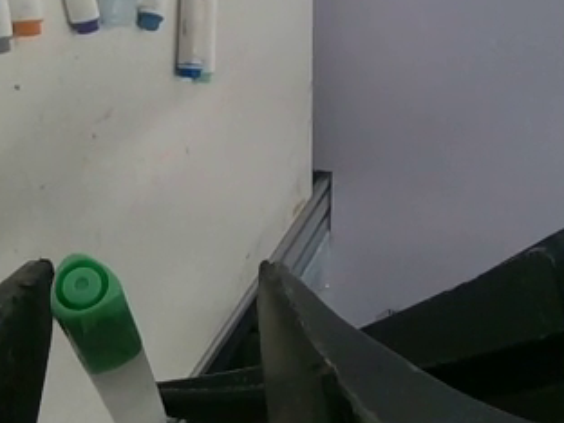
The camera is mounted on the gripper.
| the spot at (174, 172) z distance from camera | 43.3 cm |
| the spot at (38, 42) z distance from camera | 28.5 cm |
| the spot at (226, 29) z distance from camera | 48.6 cm |
